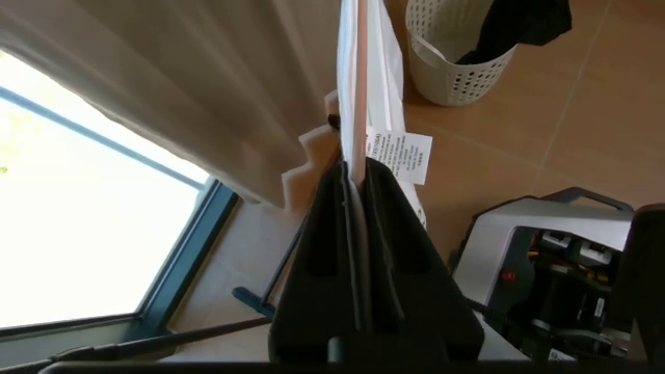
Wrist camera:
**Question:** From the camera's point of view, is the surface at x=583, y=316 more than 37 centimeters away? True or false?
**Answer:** true

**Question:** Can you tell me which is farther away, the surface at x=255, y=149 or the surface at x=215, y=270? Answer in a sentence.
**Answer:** It's the surface at x=215, y=270.

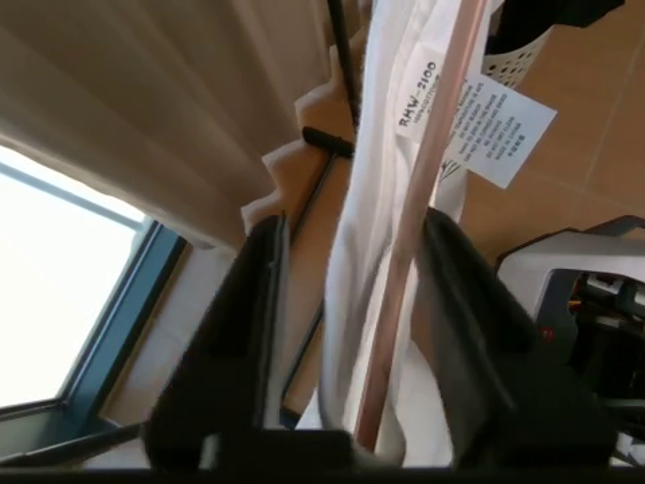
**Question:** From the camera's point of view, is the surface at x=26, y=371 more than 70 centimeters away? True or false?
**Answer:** true

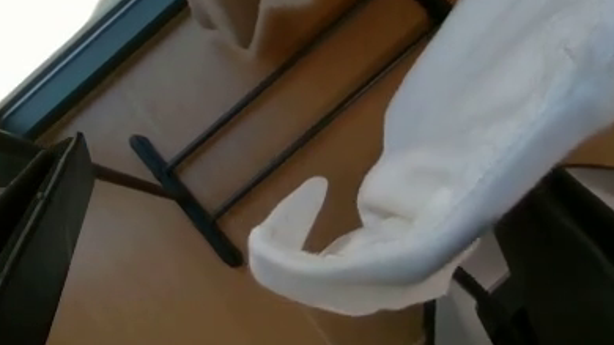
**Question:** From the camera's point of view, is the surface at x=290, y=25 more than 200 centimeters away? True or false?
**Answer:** false

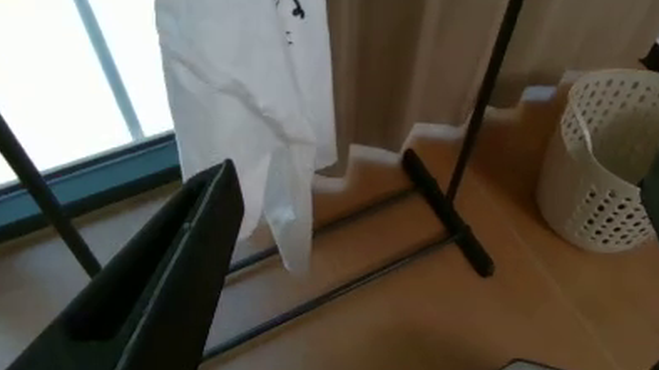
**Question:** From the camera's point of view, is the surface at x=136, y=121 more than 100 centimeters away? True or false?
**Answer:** true

